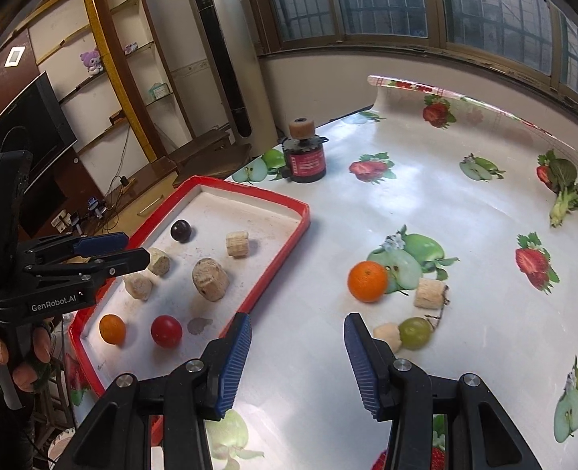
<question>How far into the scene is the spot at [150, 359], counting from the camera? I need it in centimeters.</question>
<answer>20.3 cm</answer>
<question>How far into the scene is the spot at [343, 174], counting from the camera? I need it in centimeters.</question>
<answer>35.4 cm</answer>
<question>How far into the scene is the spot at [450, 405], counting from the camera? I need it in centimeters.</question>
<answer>5.5 cm</answer>
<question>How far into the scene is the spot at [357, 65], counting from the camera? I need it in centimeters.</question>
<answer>117.8 cm</answer>
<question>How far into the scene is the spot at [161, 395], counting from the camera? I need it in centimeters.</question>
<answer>6.2 cm</answer>
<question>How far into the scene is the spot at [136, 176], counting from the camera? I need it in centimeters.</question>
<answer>171.6 cm</answer>
